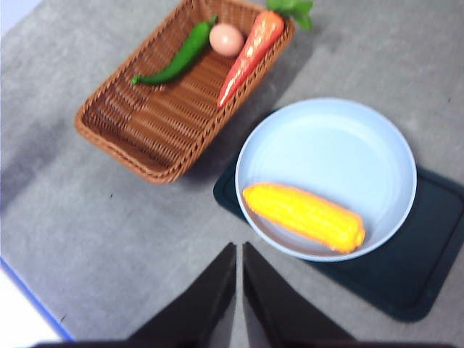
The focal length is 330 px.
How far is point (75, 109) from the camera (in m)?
0.543
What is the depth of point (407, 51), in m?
0.464
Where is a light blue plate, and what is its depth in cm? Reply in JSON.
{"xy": [341, 138], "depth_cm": 41.7}
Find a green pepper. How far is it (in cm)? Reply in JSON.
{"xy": [177, 54], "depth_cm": 50.5}
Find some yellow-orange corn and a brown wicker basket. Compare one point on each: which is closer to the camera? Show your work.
Yellow-orange corn: pixel (304, 214), depth ≈ 33.9 cm
Brown wicker basket: pixel (138, 123), depth ≈ 47.9 cm
Comparison: 33.9 < 47.9
Answer: yellow-orange corn
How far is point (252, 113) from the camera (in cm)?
46.9
